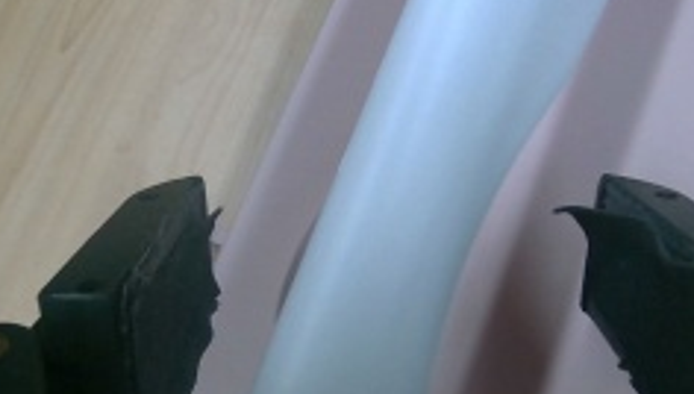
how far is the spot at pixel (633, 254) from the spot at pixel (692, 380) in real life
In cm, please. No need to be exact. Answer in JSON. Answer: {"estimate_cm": 2}
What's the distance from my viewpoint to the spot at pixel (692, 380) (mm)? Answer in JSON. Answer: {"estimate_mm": 78}
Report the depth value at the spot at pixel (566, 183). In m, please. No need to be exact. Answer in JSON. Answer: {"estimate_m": 0.17}
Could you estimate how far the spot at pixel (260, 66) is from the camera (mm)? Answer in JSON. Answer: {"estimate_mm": 305}
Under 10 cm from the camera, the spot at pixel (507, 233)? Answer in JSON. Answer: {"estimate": false}
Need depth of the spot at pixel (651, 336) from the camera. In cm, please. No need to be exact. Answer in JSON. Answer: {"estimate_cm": 9}
